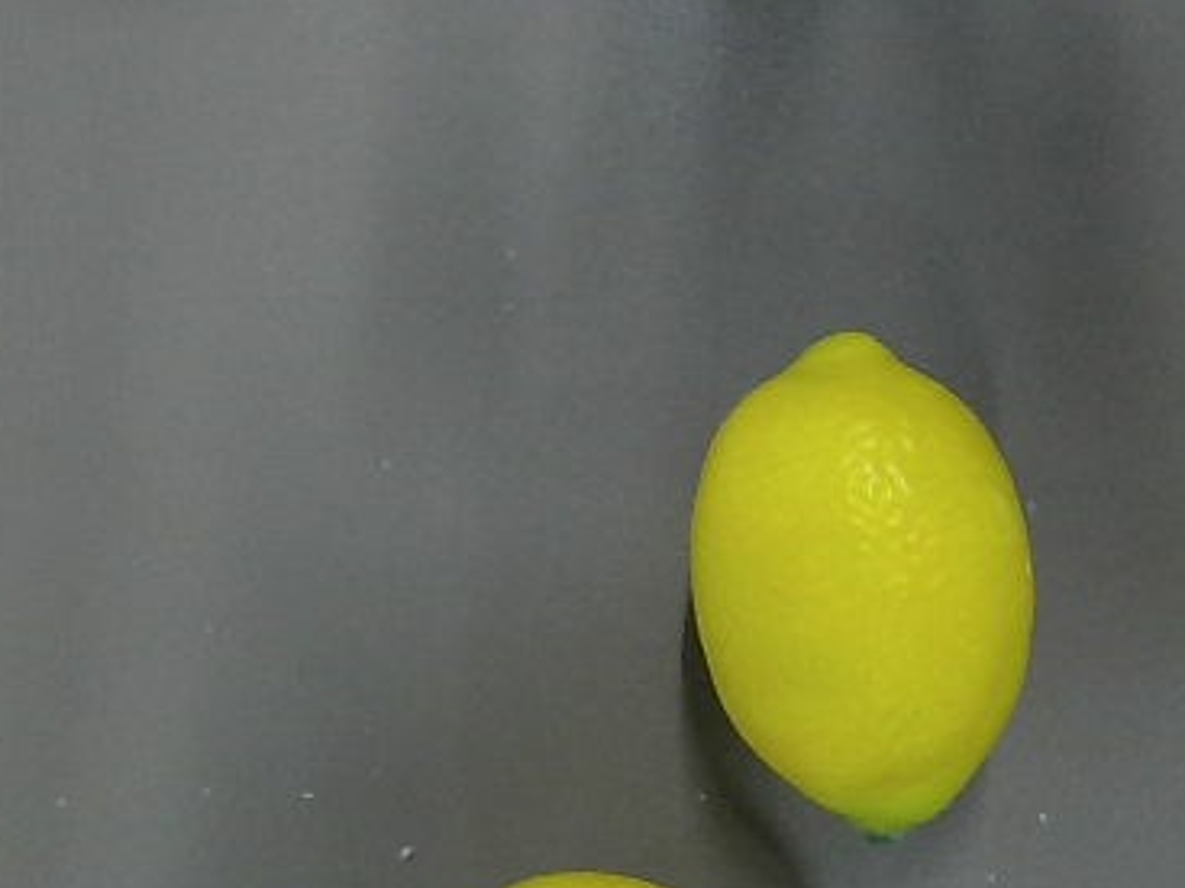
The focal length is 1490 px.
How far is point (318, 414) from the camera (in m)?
0.34
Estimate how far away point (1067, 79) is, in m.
0.34
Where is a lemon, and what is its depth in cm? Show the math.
Location: (863, 547)
Endpoints: (708, 457), (1015, 704)
Size in pixels = √((1015 − 708)² + (704 − 457)²) = 394 px
True size ≈ 7.1 cm
Distance from the camera = focal length × true size ÷ size in pixels = 1490 × 7.1 ÷ 394 = 26.9 cm
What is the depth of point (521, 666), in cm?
32.6
